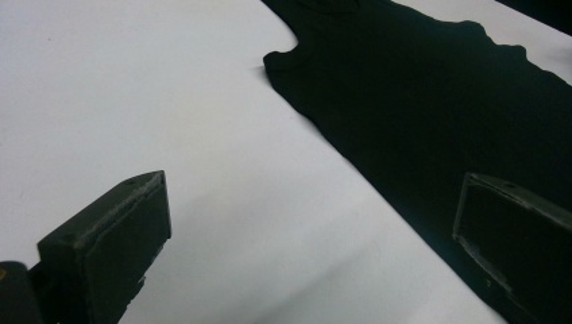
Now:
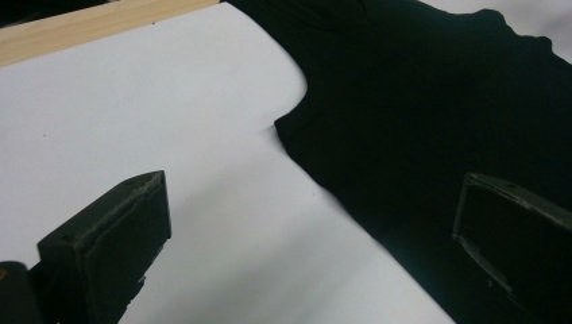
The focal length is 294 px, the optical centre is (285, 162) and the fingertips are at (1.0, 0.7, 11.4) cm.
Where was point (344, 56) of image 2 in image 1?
[335, 29]
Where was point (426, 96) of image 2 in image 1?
[407, 68]
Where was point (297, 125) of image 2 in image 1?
[285, 65]
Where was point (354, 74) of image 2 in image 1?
[342, 43]
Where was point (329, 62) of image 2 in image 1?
[321, 31]
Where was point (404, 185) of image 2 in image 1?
[378, 122]
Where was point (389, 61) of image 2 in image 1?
[375, 40]
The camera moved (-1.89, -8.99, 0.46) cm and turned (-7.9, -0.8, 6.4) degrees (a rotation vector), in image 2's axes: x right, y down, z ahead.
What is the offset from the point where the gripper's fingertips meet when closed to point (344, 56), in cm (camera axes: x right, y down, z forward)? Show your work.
Same point in image 1: (335, 29)
Lens distortion: small
Corrected for the turn = (335, 29) rotated by (7.9, 0.8, -6.4) degrees = (325, -29)
Shift in y = -29 − 56 = -85 px
Pixels from centre = -29 − 162 = -191 px
Depth = (focal length × move down − pixels from centre × move ahead) / shift = (294 × (-8.99) − (-191) × 0.46) / (-85) = (-2643.06 − (-87.86)) / (-85) = -2555.2 / (-85) = 30.1 cm
Right of the camera = (x − centre x) × depth / focal length = (344 − 285) × 30.1 / 294 = 6.0 cm
Down from the camera = (y − centre y) × depth / focal length = (56 − 162) × 30.1 / 294 = -10.9 cm
From the fingertips = (right, down, depth) − fingertips = (6.0, -10.9, 30.1) − (1.0, 0.7, 11.4) = (5.0, -11.6, 18.7) cm
Between the fingers? no
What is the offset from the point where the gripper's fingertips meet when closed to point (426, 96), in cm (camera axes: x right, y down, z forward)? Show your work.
Same point in image 1: (407, 68)
Lens distortion: small
Corrected for the turn = (407, 68) rotated by (7.9, 0.8, -6.4) degrees = (405, 6)
Shift in y = 6 − 96 = -90 px
Pixels from centre = 6 − 162 = -156 px
Depth = (focal length × move down − pixels from centre × move ahead) / shift = (294 × (-8.99) − (-156) × 0.46) / (-90) = (-2643.06 − (-71.76)) / (-90) = -2571.3 / (-90) = 28.6 cm
Right of the camera = (x − centre x) × depth / focal length = (426 − 285) × 28.6 / 294 = 13.7 cm
Down from the camera = (y − centre y) × depth / focal length = (96 − 162) × 28.6 / 294 = -6.4 cm
From the fingertips = (right, down, depth) − fingertips = (13.7, -6.4, 28.6) − (1.0, 0.7, 11.4) = (12.7, -7.1, 17.2) cm
Between the fingers? no
